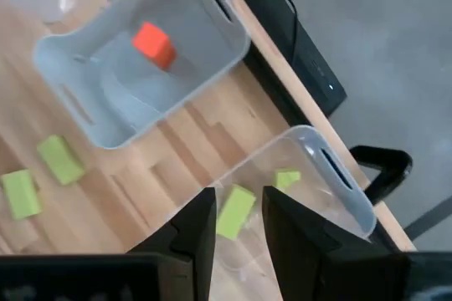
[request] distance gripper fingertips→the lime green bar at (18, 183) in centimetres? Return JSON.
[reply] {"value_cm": 36.8}
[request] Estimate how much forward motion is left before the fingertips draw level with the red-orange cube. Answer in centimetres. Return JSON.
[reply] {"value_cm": 22.0}
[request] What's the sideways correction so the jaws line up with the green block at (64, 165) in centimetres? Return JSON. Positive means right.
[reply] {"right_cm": -21.2}
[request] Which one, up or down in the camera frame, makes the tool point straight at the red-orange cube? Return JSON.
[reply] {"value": "up"}
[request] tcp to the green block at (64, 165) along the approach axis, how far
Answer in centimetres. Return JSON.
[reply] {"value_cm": 23.1}
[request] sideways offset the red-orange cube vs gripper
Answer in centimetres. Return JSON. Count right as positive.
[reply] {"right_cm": -8.0}
